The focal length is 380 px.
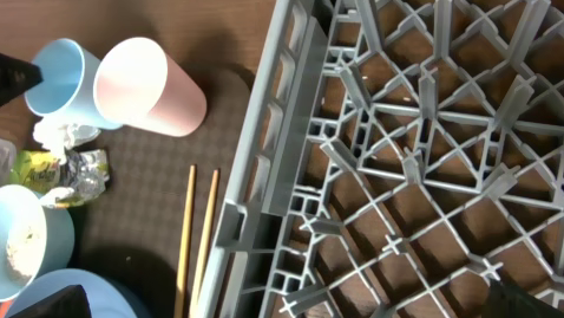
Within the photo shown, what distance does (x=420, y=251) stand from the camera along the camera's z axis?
29.2cm

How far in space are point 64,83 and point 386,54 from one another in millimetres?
315

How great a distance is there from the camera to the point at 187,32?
43.1 centimetres

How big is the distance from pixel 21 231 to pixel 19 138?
0.131 meters

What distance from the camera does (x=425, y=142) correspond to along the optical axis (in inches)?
11.92

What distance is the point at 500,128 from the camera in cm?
27.7

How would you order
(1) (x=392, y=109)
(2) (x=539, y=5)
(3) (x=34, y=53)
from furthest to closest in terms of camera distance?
(3) (x=34, y=53) > (1) (x=392, y=109) > (2) (x=539, y=5)

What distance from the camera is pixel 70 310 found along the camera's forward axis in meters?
0.079

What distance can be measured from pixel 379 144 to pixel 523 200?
4.32 inches

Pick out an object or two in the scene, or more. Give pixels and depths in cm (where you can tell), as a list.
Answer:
- grey rack (447, 142): 29.5 cm
- pink cup (151, 83)

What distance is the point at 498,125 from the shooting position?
0.276m

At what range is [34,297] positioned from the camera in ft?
1.245

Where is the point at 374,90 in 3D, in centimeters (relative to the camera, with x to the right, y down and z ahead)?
(8.0, -5.9, 33.1)

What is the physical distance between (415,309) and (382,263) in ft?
0.137

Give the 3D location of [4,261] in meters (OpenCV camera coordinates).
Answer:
(-0.314, 0.116, 0.431)

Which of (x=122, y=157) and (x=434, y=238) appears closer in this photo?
(x=434, y=238)

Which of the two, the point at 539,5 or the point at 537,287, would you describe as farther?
the point at 537,287

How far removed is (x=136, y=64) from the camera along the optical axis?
35.5cm
